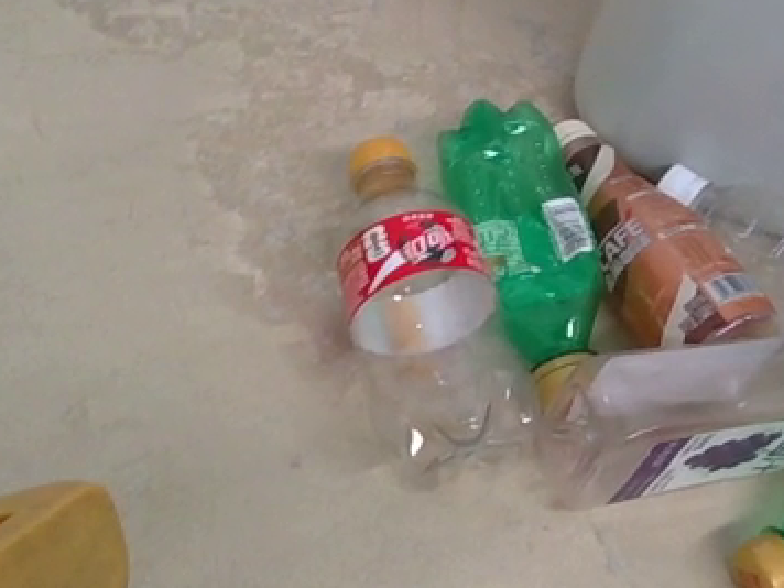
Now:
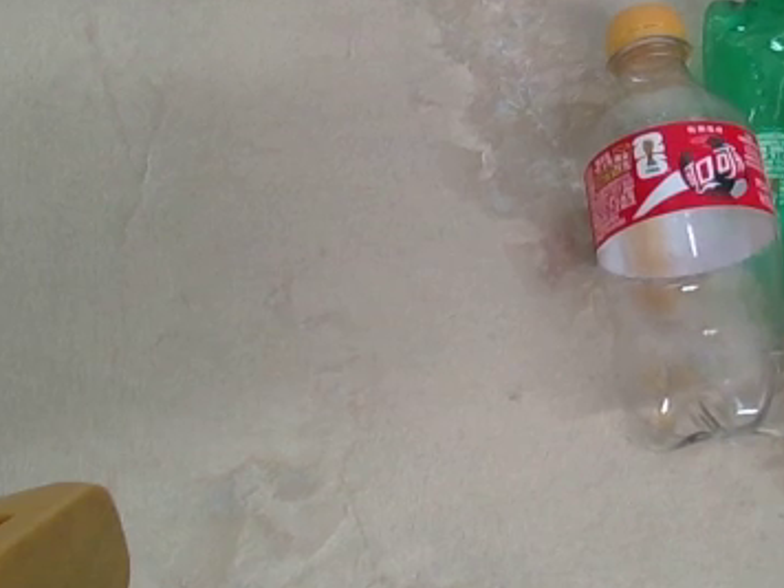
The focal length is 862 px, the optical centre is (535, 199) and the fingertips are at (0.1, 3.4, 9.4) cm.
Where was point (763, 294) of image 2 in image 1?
[496, 344]
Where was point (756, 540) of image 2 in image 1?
[524, 551]
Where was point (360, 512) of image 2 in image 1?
[157, 579]
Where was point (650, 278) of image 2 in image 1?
[406, 352]
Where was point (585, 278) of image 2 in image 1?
[352, 362]
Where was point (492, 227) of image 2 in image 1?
[267, 333]
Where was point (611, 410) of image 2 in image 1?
[384, 464]
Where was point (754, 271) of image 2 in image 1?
[485, 328]
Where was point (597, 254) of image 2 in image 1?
[352, 335]
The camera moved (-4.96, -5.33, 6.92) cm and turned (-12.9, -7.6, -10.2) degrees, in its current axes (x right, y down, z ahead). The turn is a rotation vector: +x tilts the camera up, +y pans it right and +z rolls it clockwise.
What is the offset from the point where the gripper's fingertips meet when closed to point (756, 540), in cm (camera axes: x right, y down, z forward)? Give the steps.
In image 1: (524, 551)
Lens distortion: small
Corrected for the turn = (524, 551) rotated by (12.9, 7.6, 10.2) degrees = (594, 345)
Shift in y = 345 - 540 = -195 px
Pixels from centre = 345 - 199 = 146 px
Depth = (focal length * move down - pixels from centre * move ahead) / shift = (862 * (-5.33) - 146 * 6.92) / (-195) = (-4594.46 - 1010.32) / (-195) = -5604.78 / (-195) = 28.7 cm
Right of the camera: about 7.4 cm
Down from the camera: about 11.5 cm
Offset = (right, down, depth) - fingertips = (7.4, 11.5, 28.7) - (0.1, 3.4, 9.4) = (7.3, 8.1, 19.3) cm
Between the fingers? no
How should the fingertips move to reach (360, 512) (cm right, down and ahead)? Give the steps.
In image 1: (157, 579)
Lens distortion: small
Corrected for the turn = (157, 579) rotated by (12.9, 7.6, 10.2) degrees = (266, 299)
Shift in y = 299 - 512 = -213 px
Pixels from centre = 299 - 199 = 100 px
Depth = (focal length * move down - pixels from centre * move ahead) / shift = (862 * (-5.33) - 100 * 6.92) / (-213) = (-4594.46 - 692) / (-213) = -5286.46 / (-213) = 24.8 cm
Right of the camera = (x - centre x) * depth / focal length = (360 - 535) * 24.8 / 862 = -5.0 cm
Down from the camera = (y - centre y) * depth / focal length = (512 - 199) * 24.8 / 862 = 9.0 cm
Offset = (right, down, depth) - fingertips = (-5.0, 9.0, 24.8) - (0.1, 3.4, 9.4) = (-5.1, 5.6, 15.4) cm
Between the fingers? no
